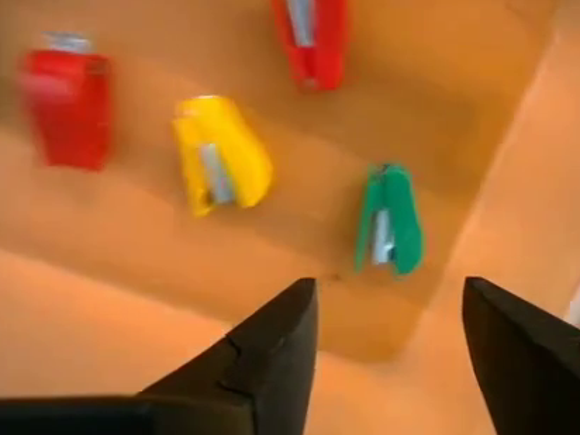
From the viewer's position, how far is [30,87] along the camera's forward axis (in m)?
0.149

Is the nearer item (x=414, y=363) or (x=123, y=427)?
(x=123, y=427)

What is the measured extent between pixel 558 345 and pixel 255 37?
0.134m

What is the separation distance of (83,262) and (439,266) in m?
0.139

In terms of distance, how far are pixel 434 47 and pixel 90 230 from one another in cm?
14.3

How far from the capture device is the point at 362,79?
160 mm

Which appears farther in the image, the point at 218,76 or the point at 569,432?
the point at 218,76

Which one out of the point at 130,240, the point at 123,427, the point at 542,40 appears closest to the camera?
the point at 123,427

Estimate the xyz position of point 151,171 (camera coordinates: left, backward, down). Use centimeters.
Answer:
(4.9, -17.4, -1.7)

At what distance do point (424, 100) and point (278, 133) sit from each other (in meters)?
0.054

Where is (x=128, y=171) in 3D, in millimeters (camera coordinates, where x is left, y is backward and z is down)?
(57, -175, -17)

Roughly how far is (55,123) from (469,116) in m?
0.140

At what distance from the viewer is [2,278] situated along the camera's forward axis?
19.1cm

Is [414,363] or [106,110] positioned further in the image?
[414,363]

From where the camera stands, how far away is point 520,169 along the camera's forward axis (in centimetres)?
16.5

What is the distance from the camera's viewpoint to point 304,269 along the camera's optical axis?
181mm

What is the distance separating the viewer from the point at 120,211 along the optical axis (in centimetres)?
17.9

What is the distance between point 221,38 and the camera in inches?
6.28

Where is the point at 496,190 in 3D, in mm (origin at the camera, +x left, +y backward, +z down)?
(-80, -168, -10)

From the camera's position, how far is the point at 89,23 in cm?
16.1

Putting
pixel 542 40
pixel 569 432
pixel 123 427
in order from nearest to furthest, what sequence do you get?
1. pixel 123 427
2. pixel 569 432
3. pixel 542 40

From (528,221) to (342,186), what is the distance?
0.248 feet

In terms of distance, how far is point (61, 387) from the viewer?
0.204m
